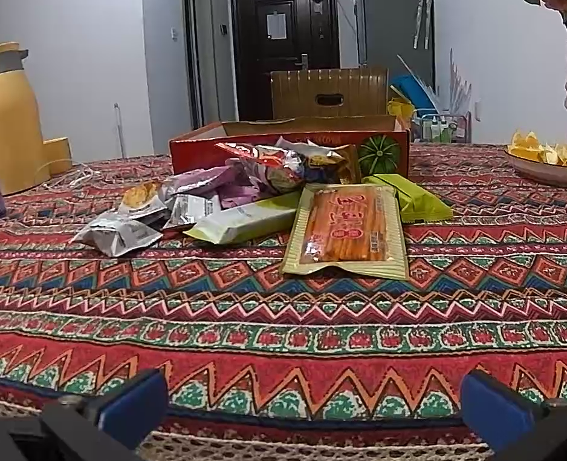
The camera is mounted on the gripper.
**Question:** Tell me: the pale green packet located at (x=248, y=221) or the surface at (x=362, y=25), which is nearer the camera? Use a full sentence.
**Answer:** Between the surface at (x=362, y=25) and the pale green packet located at (x=248, y=221), the nearer to the camera turns out to be the pale green packet located at (x=248, y=221).

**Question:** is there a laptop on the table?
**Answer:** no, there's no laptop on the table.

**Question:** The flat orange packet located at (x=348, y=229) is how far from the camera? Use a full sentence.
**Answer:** Along the camera's viewing axis, the flat orange packet located at (x=348, y=229) is 1.2 feet out.

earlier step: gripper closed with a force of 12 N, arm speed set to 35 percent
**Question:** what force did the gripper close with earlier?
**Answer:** it closed with a force of 12 N.

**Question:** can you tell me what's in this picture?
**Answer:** a bunch of snack packets sit in front of a red cardboard box on a table with a colorful patterned cloth, with a chair and a dark door behind and gripper fingers at the bottom corners.

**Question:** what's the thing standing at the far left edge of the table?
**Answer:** it's a yellow jug that looks like a thermos or kettle.

